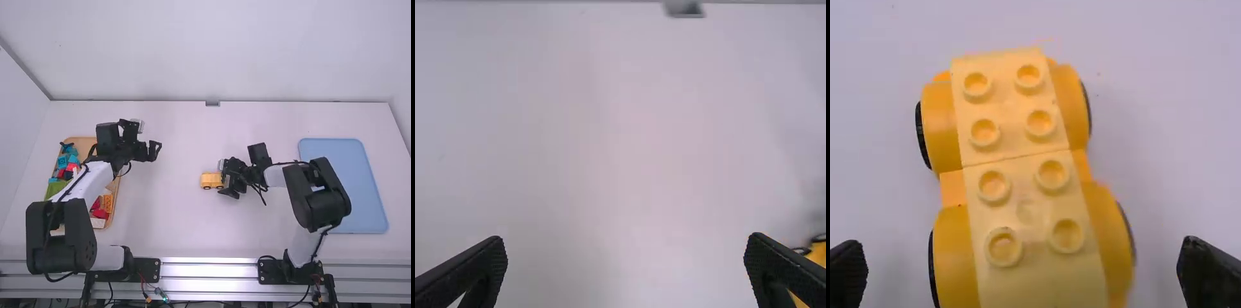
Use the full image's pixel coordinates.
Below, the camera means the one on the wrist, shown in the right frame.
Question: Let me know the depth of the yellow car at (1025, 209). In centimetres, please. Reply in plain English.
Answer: Close to 8.6 centimetres.

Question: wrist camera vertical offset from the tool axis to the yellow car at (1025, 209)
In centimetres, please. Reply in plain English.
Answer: 1.8 centimetres up in the wrist view.

